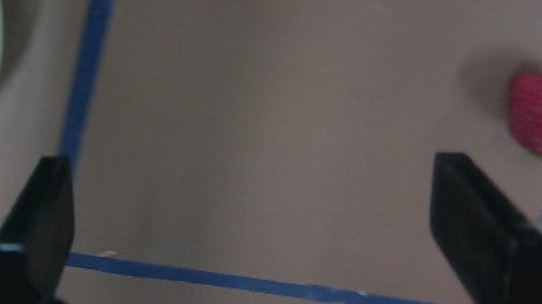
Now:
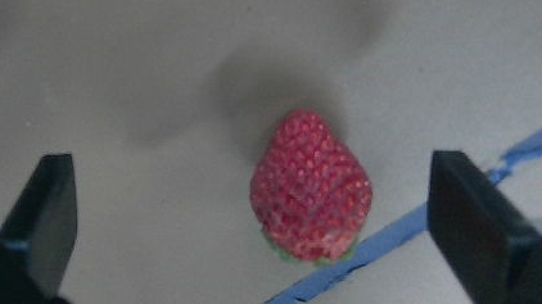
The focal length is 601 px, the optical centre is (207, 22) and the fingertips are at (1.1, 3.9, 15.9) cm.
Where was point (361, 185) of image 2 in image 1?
out of view
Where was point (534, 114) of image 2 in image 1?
out of view
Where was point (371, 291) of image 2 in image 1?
out of view
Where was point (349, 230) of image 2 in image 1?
out of view
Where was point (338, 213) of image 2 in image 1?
out of view
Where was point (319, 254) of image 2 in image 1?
out of view
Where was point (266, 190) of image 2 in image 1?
[522, 127]
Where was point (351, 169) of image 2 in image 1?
out of view
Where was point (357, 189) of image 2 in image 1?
out of view
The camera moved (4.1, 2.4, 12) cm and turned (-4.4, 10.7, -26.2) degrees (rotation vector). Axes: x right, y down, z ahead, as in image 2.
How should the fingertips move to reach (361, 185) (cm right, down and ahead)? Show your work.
In image 1: out of view, so can't triangulate
Depth by eye ≈ 15.3 cm
Right of the camera = (x - centre x) · depth / focal length = (361 - 207) · 15.3 / 601 = 3.9 cm
Down from the camera = (y - centre y) · depth / focal length = (185 - 22) · 15.3 / 601 = 4.1 cm
Offset = (right, down, depth) - fingertips = (3.9, 4.1, 15.3) - (1.1, 3.9, 15.9) = (2.8, 0.2, -0.6) cm
Would the fingertips close on that exact spot? maybe
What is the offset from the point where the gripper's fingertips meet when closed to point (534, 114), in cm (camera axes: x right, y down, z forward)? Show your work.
In image 1: out of view, so can't triangulate
Depth by eye ≈ 16.3 cm
Right of the camera = (x - centre x) · depth / focal length = (534 - 207) · 16.3 / 601 = 8.9 cm
Down from the camera = (y - centre y) · depth / focal length = (114 - 22) · 16.3 / 601 = 2.5 cm
Offset = (right, down, depth) - fingertips = (8.9, 2.5, 16.3) - (1.1, 3.9, 15.9) = (7.8, -1.4, 0.4) cm
Would the fingertips close on that exact spot? no
